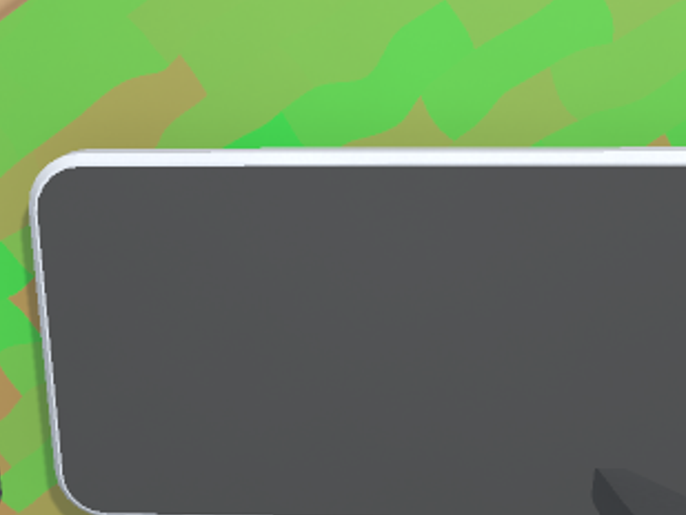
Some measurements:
how far the phone at (458, 329) from the surface at (316, 158)
Tell me briefly.
Answer:
Straight line: 3.9 cm.
how far the surface at (231, 107) from the surface at (376, 500)
Tell me briefly.
Answer:
Straight line: 7.6 cm.
how far the surface at (138, 207) from the surface at (67, 36)
Tell me briefly.
Answer:
Straight line: 3.1 cm.
how far the surface at (78, 336) from the surface at (631, 309)
Tell me briefly.
Answer:
Straight line: 9.6 cm.
Let me know the depth of the phone at (458, 329). Tell me briefly.
Answer:
About 14.5 cm.
